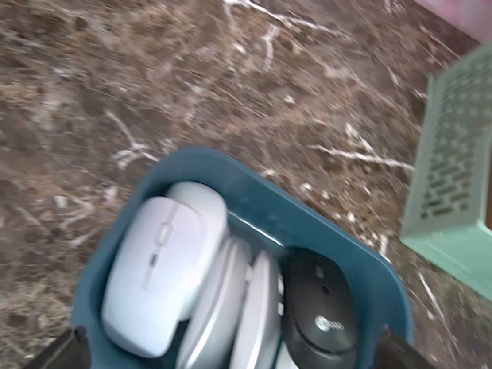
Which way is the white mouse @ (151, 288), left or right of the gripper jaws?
For alignment with the white mouse @ (151, 288), the direction of travel is left.
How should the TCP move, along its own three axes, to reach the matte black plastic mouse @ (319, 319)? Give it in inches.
The hand-frame displacement from the fingertips to the matte black plastic mouse @ (319, 319) is 2.7 inches right, 4.2 inches down and 3.7 inches forward.
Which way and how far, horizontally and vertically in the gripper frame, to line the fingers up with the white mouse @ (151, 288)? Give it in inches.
The alignment correction needed for the white mouse @ (151, 288) in the end effector's frame is 2.1 inches left and 2.7 inches down.
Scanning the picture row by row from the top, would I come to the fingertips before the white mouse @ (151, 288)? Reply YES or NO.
NO.
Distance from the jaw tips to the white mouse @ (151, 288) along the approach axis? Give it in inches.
For the fingertips to be even with the white mouse @ (151, 288), the arm must advance 3.4 inches.
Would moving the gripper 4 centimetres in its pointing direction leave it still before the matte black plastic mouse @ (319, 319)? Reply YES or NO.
YES.
